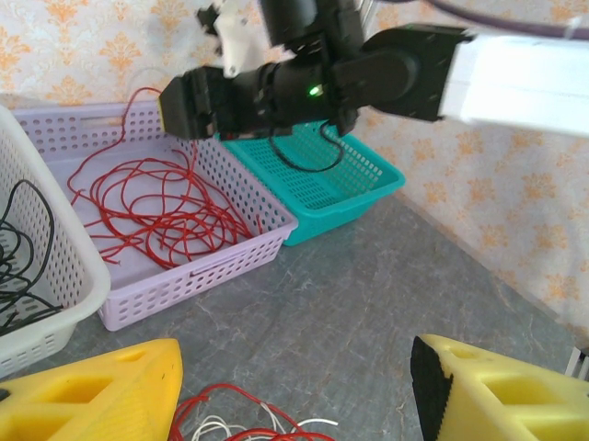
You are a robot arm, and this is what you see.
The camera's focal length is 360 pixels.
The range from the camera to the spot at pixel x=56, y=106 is 51 centimetres.
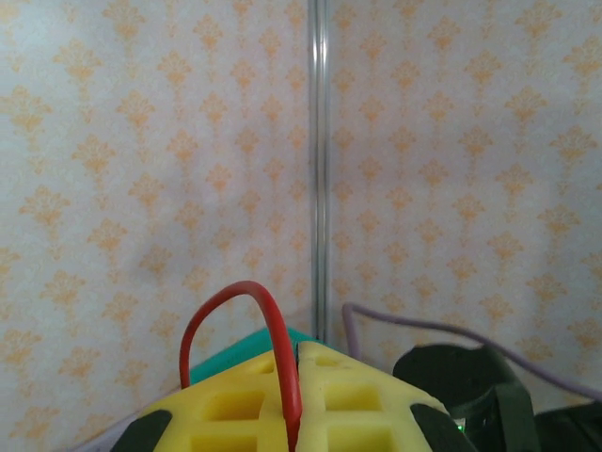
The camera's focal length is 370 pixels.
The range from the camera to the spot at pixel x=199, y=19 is 60 centimetres.
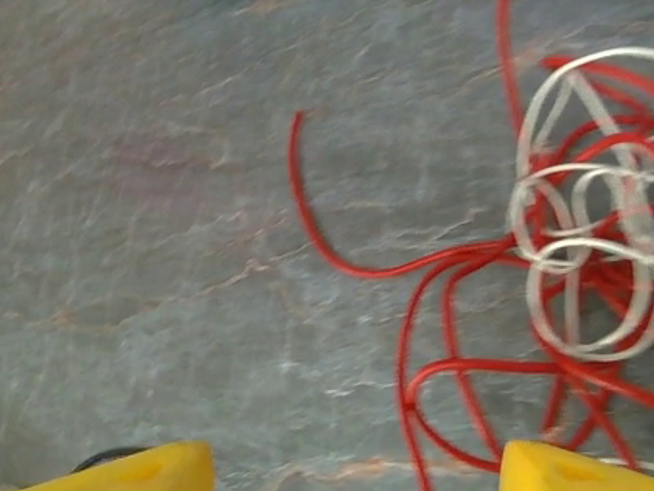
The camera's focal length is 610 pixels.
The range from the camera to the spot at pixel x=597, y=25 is 24 centimetres.
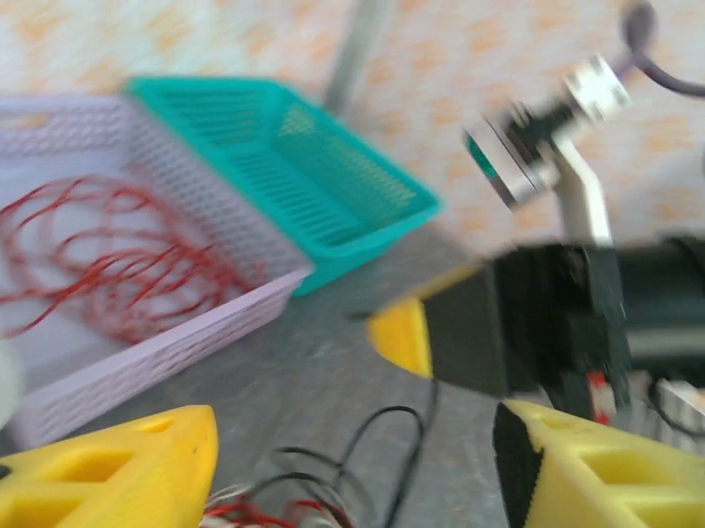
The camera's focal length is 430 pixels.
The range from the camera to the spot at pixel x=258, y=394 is 38 centimetres.
